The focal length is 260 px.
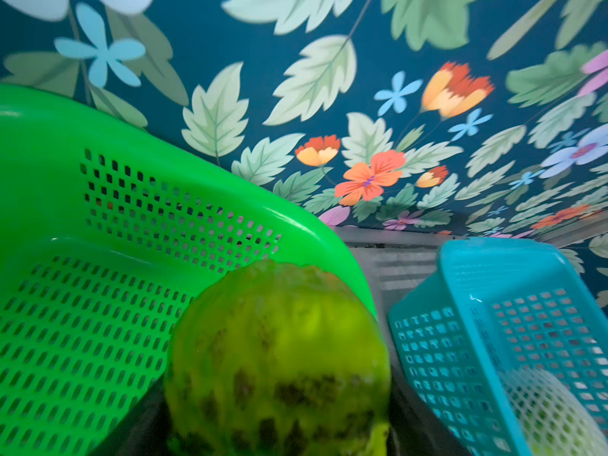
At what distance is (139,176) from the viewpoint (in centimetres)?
14.8

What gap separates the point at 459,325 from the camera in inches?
8.04

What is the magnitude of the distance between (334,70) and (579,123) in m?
0.28

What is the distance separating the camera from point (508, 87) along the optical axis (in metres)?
0.21

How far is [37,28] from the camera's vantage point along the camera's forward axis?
0.359 ft

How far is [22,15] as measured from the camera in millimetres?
105

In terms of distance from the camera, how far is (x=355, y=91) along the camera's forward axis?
17.9 cm

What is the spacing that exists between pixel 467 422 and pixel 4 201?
354 millimetres

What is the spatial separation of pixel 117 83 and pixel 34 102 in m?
0.04

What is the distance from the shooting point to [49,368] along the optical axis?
0.481 feet

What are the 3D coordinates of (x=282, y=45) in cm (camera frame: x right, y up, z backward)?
(-1.2, 9.6, -14.3)

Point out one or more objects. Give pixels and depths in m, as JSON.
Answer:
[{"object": "bare yellow-green custard apple", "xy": [276, 355], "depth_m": 0.056}]

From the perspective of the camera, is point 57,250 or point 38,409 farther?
point 57,250

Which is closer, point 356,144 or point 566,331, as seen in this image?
point 356,144

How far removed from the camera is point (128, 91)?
0.14 meters

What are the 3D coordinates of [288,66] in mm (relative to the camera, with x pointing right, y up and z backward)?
(-10, 91, -153)

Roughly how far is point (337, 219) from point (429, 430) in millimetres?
269

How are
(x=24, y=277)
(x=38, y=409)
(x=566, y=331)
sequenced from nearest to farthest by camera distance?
(x=38, y=409) → (x=24, y=277) → (x=566, y=331)
